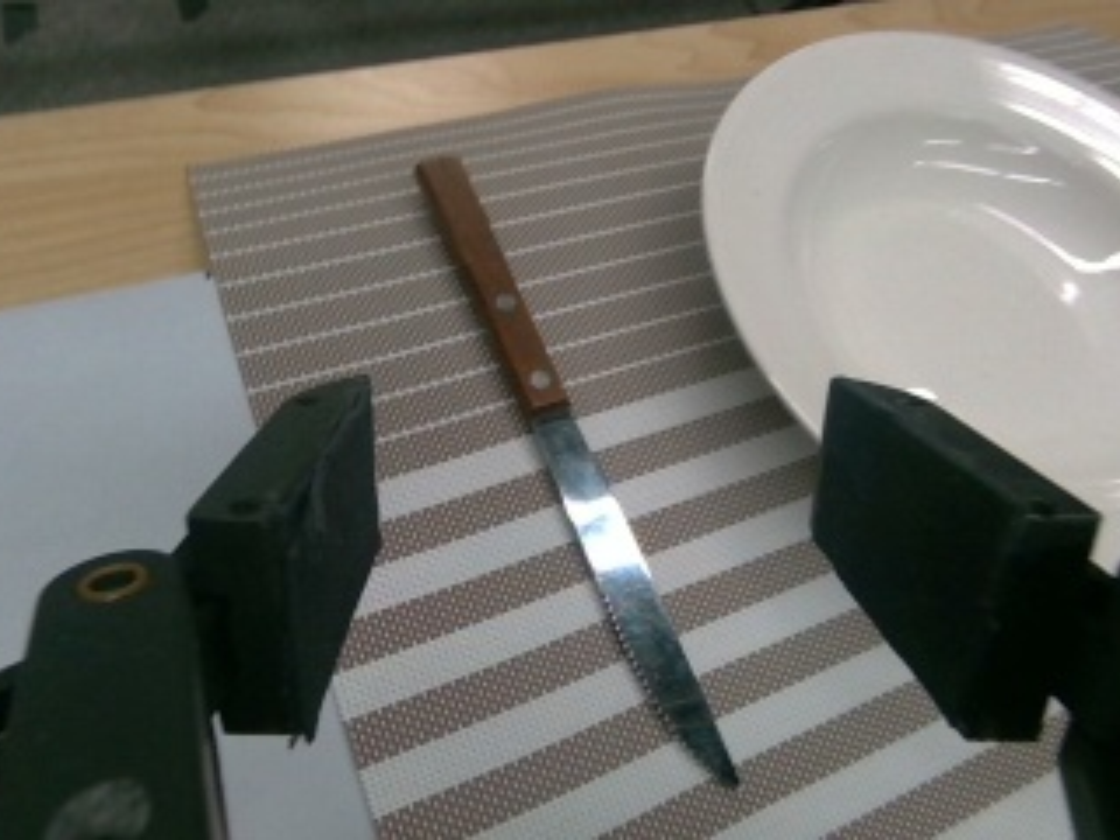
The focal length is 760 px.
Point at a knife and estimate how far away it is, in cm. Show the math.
Position in the image: (551, 421)
Edge pixels: (439, 159), (704, 769)
Size in pixels = √((704 − 439)² + (769 − 159)²) = 665 px
Real size ≈ 19.7 cm
Depth = focal length × real size ÷ size in pixels = 760 × 19.7 ÷ 665 = 22.5 cm
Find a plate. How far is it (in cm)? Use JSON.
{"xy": [988, 246], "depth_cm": 27.7}
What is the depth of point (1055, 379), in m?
0.25
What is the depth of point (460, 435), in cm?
21.9
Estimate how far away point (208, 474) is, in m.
0.20
